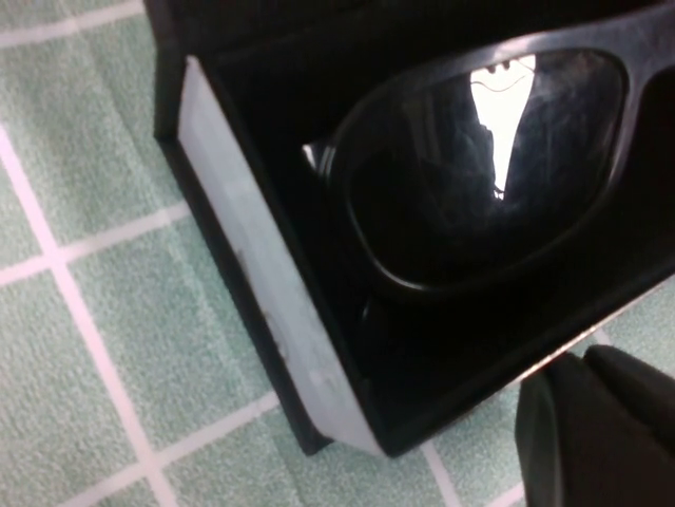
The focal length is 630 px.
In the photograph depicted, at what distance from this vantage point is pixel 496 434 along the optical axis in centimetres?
13.9

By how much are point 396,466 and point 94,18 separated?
0.113m

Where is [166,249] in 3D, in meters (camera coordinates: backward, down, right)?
(-0.131, -0.003, -0.034)

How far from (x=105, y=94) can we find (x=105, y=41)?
12 mm

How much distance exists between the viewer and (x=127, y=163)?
13.2cm

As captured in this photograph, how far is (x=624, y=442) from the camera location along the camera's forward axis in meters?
0.078

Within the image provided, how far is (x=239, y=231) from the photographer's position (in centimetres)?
11.8

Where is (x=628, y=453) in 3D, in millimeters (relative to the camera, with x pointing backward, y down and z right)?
(-74, 22, 34)

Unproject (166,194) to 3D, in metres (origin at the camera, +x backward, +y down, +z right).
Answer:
(-0.133, -0.014, -0.035)

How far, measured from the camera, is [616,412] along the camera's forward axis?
86mm

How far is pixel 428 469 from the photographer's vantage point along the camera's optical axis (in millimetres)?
134

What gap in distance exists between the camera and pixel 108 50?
13.5cm

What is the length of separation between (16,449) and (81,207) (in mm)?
47

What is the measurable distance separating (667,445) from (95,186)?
10.9 cm

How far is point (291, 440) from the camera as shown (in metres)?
0.130

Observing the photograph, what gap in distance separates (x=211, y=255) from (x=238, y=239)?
0.015 metres

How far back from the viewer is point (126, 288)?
12.7 centimetres

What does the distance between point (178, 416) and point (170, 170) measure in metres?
0.050
